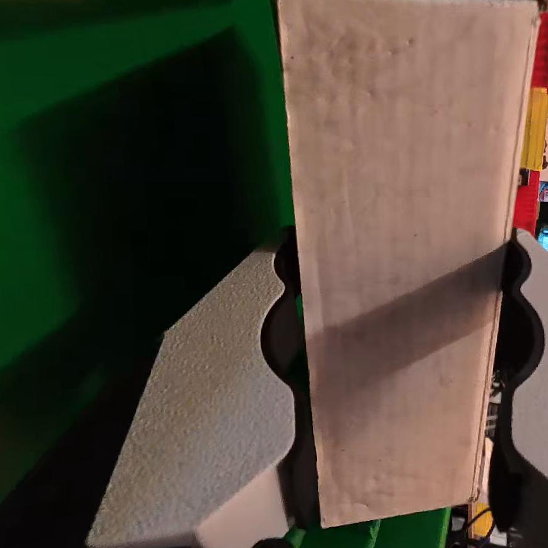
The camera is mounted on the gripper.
Prompt: What's the depth of the point at (x=543, y=180) in this frame, in cm?
Response: around 197.9 cm

Prompt: What's the depth of the white mailer box at (x=403, y=247) in this frame, in cm?
Response: around 11.8 cm

Prompt: What's the depth of the point at (x=48, y=118) in this frame, in cm?
Response: around 14.5 cm

Prompt: What's the depth of the point at (x=377, y=305) in this frame, in cm?
Response: around 12.5 cm

